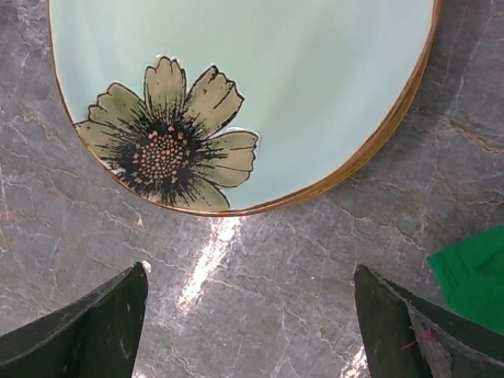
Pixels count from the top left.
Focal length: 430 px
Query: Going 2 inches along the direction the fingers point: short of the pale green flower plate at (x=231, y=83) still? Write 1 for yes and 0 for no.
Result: 1
